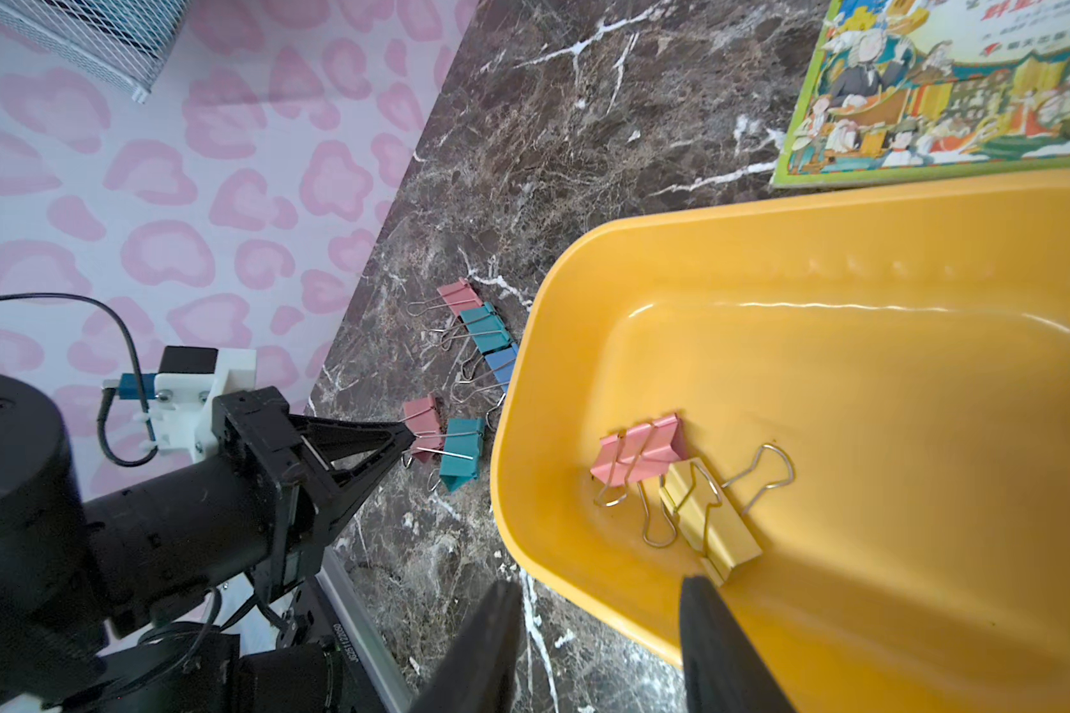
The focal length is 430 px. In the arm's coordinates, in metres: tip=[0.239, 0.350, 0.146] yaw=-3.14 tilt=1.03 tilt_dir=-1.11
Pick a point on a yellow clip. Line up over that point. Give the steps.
Yellow clip: pixel (710, 524)
Where the gripper would land: (764, 585)
Error right in the picture ≈ -0.016 m
Error up in the picture ≈ 0.023 m
Picture right, in the arm's axes = (cos(yaw), sin(yaw)) = (cos(-3.14), sin(-3.14)) = (-1.000, -0.002)
Picture up, in the arm's axes = (-sin(yaw), cos(yaw)) = (0.002, -1.000)
Move = error right * picture right + error up * picture up = -0.016 * (-1.000, -0.002) + 0.023 * (0.002, -1.000) = (0.016, -0.023) m
Goal = tip + move = (0.239, 0.350) + (0.016, -0.023) = (0.255, 0.327) m
Length of the move = sqrt(0.016^2 + (-0.023)^2) = 0.028 m
Lined up before the move (within 0.02 m)? 0.028 >= 0.02, so no
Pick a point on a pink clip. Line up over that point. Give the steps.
Pink clip: pixel (421, 417)
Where the gripper would land: (764, 585)
Error right in the picture ≈ -0.269 m
Error up in the picture ≈ 0.112 m
Picture right, in the arm's axes = (cos(yaw), sin(yaw)) = (cos(-3.14), sin(-3.14)) = (-1.000, -0.002)
Picture up, in the arm's axes = (-sin(yaw), cos(yaw)) = (0.002, -1.000)
Move = error right * picture right + error up * picture up = -0.269 * (-1.000, -0.002) + 0.112 * (0.002, -1.000) = (0.269, -0.111) m
Goal = tip + move = (0.239, 0.350) + (0.269, -0.111) = (0.508, 0.239) m
Length of the move = sqrt(0.269^2 + (-0.111)^2) = 0.291 m
Lined up before the move (within 0.02 m)? 0.291 >= 0.02, so no
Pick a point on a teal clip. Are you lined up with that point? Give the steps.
Teal clip: pixel (463, 436)
Where the gripper would land: (764, 585)
Error right in the picture ≈ -0.211 m
Error up in the picture ≈ 0.089 m
Picture right, in the arm's axes = (cos(yaw), sin(yaw)) = (cos(-3.14), sin(-3.14)) = (-1.000, -0.002)
Picture up, in the arm's axes = (-sin(yaw), cos(yaw)) = (0.002, -1.000)
Move = error right * picture right + error up * picture up = -0.211 * (-1.000, -0.002) + 0.089 * (0.002, -1.000) = (0.211, -0.089) m
Goal = tip + move = (0.239, 0.350) + (0.211, -0.089) = (0.450, 0.261) m
Length of the move = sqrt(0.211^2 + (-0.089)^2) = 0.229 m
Lined up (within 0.02 m)? 0.229 >= 0.02, so no
